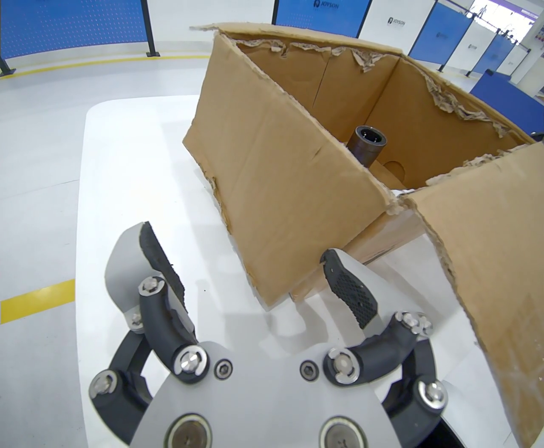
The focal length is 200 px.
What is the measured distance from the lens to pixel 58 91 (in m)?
1.504

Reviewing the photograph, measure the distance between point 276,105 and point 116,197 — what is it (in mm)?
228

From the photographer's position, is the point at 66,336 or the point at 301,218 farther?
the point at 66,336

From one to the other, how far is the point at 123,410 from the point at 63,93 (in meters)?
2.429

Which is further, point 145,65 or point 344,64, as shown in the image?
point 145,65

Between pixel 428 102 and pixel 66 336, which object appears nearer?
pixel 428 102

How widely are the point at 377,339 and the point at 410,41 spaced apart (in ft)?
17.216

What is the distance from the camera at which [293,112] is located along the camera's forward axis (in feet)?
0.411

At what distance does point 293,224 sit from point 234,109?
11.6 cm

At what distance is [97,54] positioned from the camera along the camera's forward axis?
193.0 cm

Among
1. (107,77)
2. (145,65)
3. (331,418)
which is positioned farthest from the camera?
(145,65)

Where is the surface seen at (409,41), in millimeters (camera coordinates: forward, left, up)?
(3243, -2537, 3280)

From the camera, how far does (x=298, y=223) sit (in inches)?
5.43

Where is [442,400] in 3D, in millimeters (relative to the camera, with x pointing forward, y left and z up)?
(55, -54, -52)

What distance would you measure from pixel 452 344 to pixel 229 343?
250mm

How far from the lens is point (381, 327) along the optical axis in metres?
0.076

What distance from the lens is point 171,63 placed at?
2040 mm

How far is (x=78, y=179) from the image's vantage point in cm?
106.1

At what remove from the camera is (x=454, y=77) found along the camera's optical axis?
12.703 ft

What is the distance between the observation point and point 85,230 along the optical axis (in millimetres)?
218

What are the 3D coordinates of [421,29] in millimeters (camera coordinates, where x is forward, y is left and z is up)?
(3095, -2703, 3431)

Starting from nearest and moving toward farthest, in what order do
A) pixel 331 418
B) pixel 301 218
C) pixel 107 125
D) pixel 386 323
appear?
pixel 331 418, pixel 386 323, pixel 301 218, pixel 107 125

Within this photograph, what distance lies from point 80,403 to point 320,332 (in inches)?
35.18
